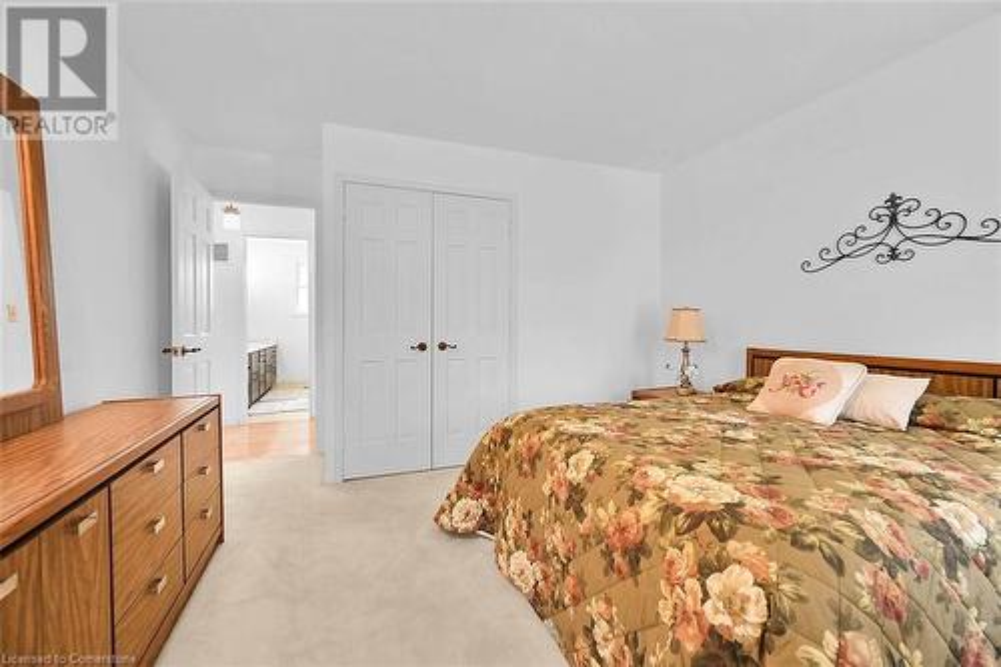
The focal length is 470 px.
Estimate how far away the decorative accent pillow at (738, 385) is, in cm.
284.4
